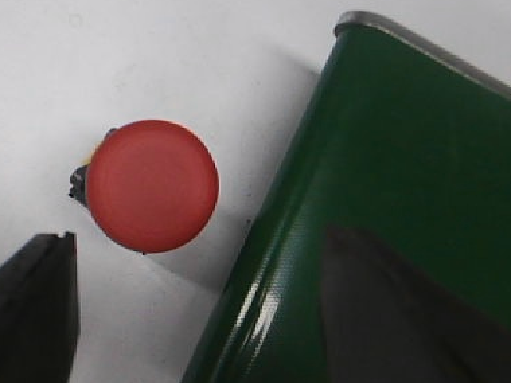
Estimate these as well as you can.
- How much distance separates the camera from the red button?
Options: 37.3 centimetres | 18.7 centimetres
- 18.7 centimetres
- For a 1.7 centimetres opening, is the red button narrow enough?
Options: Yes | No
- No
